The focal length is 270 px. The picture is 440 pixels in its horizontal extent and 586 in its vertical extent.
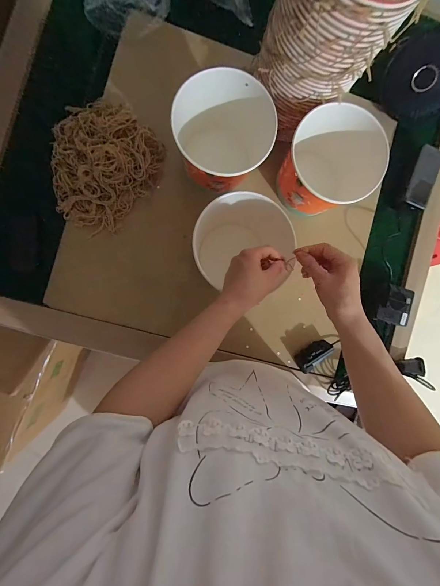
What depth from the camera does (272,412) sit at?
12.30 inches

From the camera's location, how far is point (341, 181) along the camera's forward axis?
57.6cm

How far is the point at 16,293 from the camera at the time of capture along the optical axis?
50.7cm

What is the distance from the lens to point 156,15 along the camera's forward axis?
1.717 ft

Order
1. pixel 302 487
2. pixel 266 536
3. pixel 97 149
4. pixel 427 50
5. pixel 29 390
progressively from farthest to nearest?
pixel 29 390 > pixel 427 50 > pixel 97 149 > pixel 302 487 > pixel 266 536

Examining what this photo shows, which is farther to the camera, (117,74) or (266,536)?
(117,74)

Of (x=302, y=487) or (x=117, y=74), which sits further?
(x=117, y=74)

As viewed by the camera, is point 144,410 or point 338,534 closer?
point 338,534

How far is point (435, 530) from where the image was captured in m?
0.19

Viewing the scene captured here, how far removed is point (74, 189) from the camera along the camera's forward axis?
494 mm

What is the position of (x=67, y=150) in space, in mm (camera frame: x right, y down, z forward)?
(-268, -250, 480)

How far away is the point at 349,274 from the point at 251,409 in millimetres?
211

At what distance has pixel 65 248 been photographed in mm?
496

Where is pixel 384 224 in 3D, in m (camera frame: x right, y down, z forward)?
(0.364, -0.153, 0.608)

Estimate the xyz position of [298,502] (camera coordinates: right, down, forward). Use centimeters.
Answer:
(5.7, 15.3, 20.1)

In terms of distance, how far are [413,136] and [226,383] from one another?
2.120 feet

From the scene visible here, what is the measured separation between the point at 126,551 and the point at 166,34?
75.1cm

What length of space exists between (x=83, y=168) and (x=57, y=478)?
0.44 metres

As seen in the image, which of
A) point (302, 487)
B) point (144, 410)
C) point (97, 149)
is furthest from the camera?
point (97, 149)

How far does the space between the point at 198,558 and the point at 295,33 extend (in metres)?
0.55

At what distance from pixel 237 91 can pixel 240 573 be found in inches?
21.97

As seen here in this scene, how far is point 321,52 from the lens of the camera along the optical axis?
0.36m

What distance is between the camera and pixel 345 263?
1.168 ft
